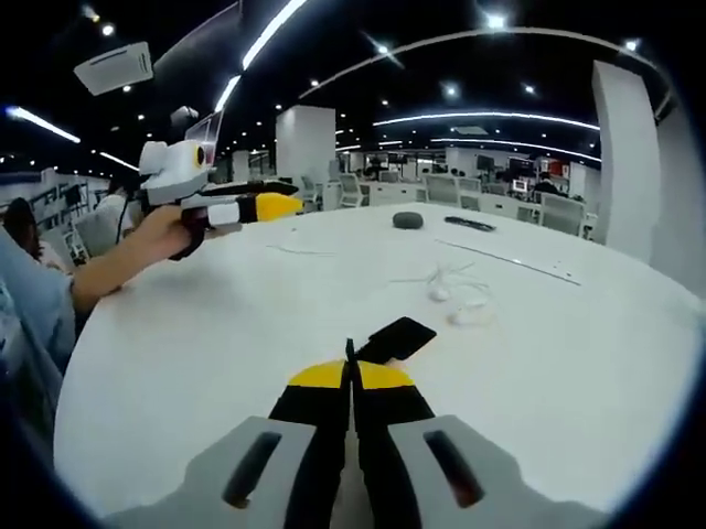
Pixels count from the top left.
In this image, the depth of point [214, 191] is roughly 21.6 cm.
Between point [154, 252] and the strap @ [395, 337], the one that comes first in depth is the strap @ [395, 337].
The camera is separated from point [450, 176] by 208.9 cm.
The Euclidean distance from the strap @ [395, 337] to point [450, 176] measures 234.1 cm.
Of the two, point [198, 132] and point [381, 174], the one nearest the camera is point [198, 132].
